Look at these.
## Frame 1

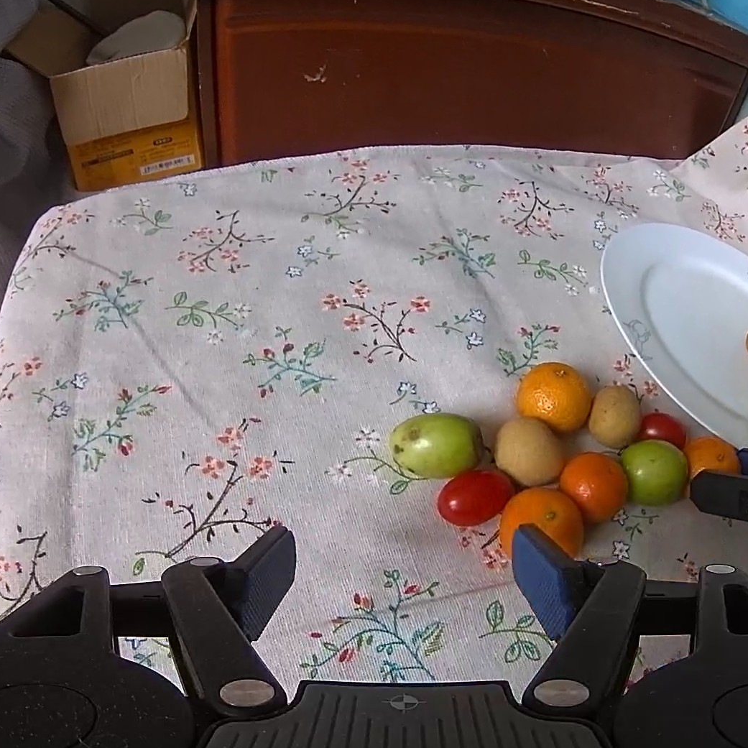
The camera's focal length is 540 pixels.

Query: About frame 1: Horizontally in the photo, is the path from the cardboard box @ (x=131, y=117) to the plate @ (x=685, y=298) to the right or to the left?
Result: Right
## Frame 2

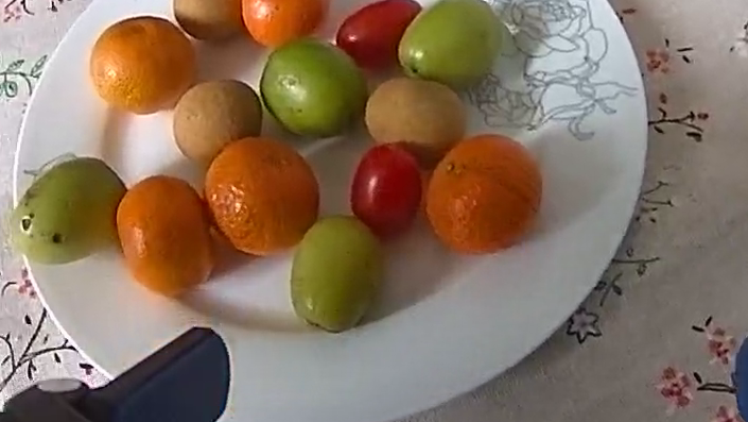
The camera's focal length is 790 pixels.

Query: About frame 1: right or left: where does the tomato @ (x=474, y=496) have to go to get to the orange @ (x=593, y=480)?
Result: Right
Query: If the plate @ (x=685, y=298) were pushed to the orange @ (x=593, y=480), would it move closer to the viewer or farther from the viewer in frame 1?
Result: Closer
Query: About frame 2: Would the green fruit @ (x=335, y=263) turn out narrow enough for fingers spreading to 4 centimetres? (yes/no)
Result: Yes
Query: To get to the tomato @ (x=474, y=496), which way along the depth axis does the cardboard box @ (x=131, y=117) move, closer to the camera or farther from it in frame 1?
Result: Closer
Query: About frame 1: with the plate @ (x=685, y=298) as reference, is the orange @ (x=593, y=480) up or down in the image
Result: Down
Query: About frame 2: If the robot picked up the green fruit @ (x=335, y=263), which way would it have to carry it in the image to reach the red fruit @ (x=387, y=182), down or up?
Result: Up
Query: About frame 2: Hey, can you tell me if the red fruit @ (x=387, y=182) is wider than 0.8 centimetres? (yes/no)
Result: Yes
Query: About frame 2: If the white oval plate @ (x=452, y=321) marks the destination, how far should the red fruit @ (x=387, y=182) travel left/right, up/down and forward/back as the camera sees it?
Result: Right: 1.8 centimetres, down: 3.7 centimetres and back: 0.8 centimetres
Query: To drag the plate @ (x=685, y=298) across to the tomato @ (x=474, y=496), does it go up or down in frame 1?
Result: Down
